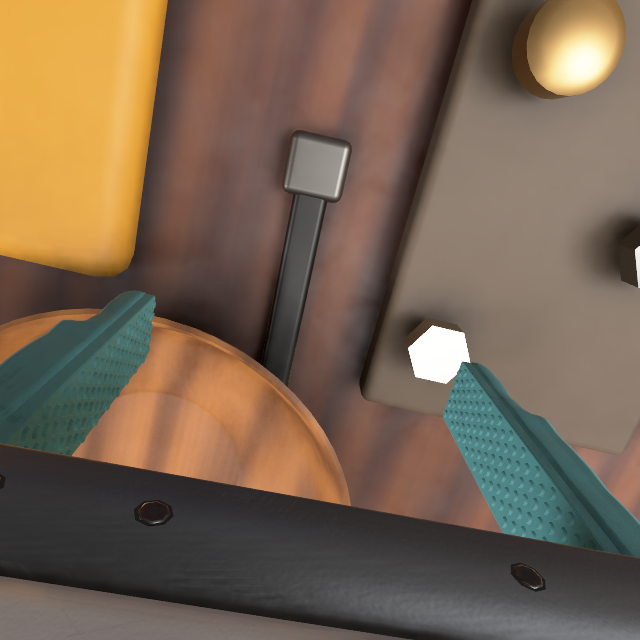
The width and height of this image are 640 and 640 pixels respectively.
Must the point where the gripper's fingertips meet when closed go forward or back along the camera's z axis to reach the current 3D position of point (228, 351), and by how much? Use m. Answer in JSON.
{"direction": "forward", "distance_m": 0.069}

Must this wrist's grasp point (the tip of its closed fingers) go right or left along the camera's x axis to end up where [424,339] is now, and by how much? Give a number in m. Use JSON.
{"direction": "right", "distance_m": 0.062}

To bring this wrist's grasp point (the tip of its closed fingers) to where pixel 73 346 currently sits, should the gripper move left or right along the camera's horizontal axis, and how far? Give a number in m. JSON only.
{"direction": "left", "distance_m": 0.055}

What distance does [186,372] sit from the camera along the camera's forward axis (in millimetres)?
315

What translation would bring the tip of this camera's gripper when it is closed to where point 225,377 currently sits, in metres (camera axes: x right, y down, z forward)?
(-0.053, 0.021, 0.126)

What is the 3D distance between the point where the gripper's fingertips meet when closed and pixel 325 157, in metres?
0.14

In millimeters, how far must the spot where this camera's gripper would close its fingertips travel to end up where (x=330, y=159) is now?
141

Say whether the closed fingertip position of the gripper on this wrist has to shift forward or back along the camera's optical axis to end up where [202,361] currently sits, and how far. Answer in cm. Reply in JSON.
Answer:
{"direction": "forward", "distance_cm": 12.3}

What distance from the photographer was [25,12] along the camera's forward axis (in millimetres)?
239

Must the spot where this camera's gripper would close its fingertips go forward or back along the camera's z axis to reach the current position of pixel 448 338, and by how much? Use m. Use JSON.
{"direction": "forward", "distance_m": 0.093}

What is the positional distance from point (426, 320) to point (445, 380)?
0.04 metres

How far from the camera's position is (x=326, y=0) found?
270 millimetres

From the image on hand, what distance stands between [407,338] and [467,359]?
0.04 meters

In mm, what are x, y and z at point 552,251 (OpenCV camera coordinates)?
(131, -39, 288)

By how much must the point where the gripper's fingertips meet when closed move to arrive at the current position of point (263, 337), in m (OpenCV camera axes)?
(-0.031, -0.003, 0.144)

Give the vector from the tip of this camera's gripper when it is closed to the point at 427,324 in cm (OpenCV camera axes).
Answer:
(6.4, -1.2, 9.7)

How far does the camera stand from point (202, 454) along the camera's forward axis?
0.34 meters

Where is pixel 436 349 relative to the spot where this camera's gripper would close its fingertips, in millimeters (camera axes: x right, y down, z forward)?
(69, 2, 95)

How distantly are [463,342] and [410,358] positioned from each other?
30 mm

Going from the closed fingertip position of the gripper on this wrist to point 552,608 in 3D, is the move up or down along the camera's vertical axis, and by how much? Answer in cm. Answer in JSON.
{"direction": "down", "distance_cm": 2.2}
